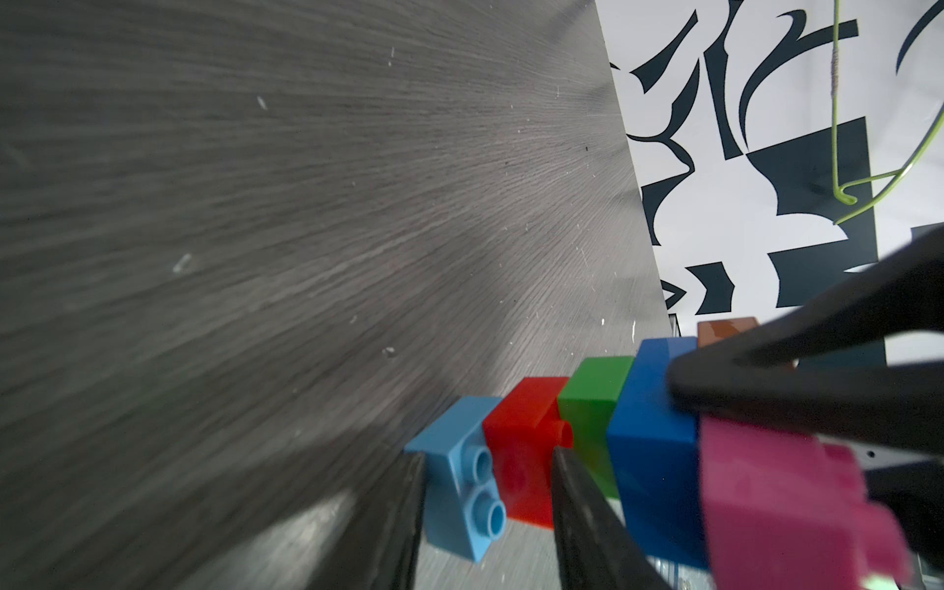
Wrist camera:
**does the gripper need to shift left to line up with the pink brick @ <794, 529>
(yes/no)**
No.

